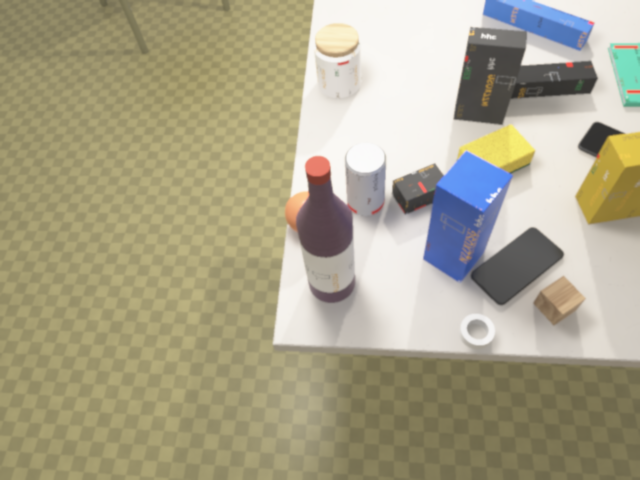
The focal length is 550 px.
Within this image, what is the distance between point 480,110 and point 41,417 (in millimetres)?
1329

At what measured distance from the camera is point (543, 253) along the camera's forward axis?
880 mm

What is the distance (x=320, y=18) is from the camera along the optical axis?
4.002 ft

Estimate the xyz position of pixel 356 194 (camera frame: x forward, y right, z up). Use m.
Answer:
(0.897, 0.059, 0.074)

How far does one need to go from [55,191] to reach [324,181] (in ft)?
4.932

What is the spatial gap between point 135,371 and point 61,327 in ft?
0.907

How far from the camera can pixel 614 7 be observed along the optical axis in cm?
116.9

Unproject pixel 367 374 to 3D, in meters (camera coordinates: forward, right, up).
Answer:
(1.456, 0.125, -0.355)

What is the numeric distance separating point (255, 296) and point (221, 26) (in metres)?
1.207

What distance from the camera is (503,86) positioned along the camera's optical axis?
950 mm

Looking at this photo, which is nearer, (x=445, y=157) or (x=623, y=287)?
(x=623, y=287)

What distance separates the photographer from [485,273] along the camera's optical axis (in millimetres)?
870

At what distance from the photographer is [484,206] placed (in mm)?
700

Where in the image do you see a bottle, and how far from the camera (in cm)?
(326, 236), 70.5 cm

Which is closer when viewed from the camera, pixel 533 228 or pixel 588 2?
pixel 533 228

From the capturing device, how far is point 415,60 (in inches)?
44.57

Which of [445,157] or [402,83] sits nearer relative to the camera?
[445,157]

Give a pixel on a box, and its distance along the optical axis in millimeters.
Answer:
[489, 74], 935 millimeters

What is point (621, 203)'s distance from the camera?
864 mm
